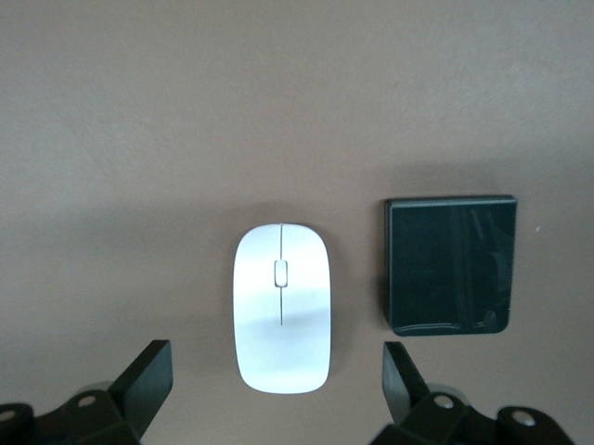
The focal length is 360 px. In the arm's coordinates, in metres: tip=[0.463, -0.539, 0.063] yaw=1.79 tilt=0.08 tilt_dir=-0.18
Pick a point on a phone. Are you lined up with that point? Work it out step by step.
Phone: at (449, 275)
Spot straight below the gripper: (284, 321)
Error right in the picture: about 0.098 m
Error up in the picture: about 0.022 m
Picture right, in the arm's axes = (cos(yaw), sin(yaw)) = (cos(1.79), sin(1.79)) = (-0.217, 0.976)
Picture up, in the arm's axes = (-sin(yaw), cos(yaw)) = (-0.976, -0.217)
Move = error right * picture right + error up * picture up = 0.098 * (-0.217, 0.976) + 0.022 * (-0.976, -0.217) = (-0.043, 0.091) m
New position = tip + move = (0.463, -0.539) + (-0.043, 0.091) = (0.420, -0.448) m
Length of the move = sqrt((-0.043)^2 + 0.091^2) = 0.101 m
Lined up (within 0.02 m)? 0.101 >= 0.02, so no
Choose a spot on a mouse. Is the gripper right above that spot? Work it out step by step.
Mouse: at (281, 308)
Spot straight below the gripper: (284, 321)
Error right in the picture: about -0.001 m
Error up in the picture: about 0.007 m
Picture right, in the arm's axes = (cos(yaw), sin(yaw)) = (cos(1.79), sin(1.79)) = (-0.217, 0.976)
Picture up, in the arm's axes = (-sin(yaw), cos(yaw)) = (-0.976, -0.217)
Move = error right * picture right + error up * picture up = -0.001 * (-0.217, 0.976) + 0.007 * (-0.976, -0.217) = (-0.007, -0.002) m
New position = tip + move = (0.463, -0.539) + (-0.007, -0.002) = (0.456, -0.541) m
Length of the move = sqrt((-0.007)^2 + (-0.002)^2) = 0.007 m
Lined up (within 0.02 m)? 0.007 < 0.02, so yes
